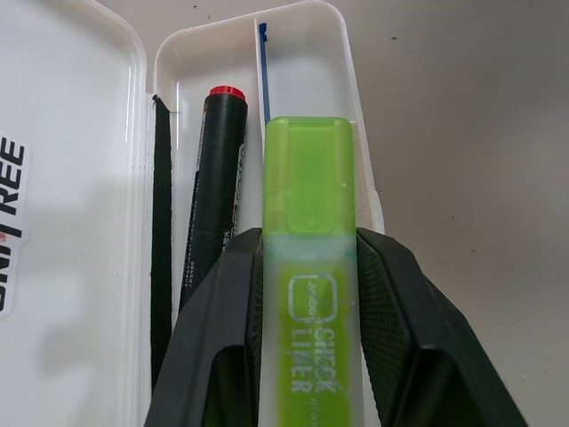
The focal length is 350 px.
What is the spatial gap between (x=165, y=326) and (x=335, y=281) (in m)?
0.077

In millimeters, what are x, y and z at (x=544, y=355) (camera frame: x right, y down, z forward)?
(83, 44, 110)

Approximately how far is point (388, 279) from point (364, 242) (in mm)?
20

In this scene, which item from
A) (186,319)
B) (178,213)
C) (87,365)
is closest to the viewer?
(186,319)

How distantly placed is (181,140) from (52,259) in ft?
0.237

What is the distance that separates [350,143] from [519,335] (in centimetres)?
8.3

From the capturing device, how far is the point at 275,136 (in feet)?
0.344

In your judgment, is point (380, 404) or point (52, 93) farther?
point (52, 93)

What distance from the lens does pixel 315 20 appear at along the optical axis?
5.71 inches

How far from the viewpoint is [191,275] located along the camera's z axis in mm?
125

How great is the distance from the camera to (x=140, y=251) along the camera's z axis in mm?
139

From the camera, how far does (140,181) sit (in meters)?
0.148

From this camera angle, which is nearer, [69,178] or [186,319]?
[186,319]

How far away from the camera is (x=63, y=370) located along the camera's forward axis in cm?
11.1

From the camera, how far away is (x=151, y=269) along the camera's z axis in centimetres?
13.7

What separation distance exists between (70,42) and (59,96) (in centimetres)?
2.7

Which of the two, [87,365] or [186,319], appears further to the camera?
[87,365]

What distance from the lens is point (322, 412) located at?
81mm

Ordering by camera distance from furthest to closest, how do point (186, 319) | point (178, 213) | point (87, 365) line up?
point (178, 213), point (87, 365), point (186, 319)

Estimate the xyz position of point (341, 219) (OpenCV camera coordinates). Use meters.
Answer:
(0.016, 0.001, 0.095)

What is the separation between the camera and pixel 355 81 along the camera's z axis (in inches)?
5.40

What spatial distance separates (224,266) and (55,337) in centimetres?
7.4

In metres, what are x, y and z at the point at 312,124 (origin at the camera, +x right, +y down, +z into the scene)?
(0.009, -0.027, 0.103)
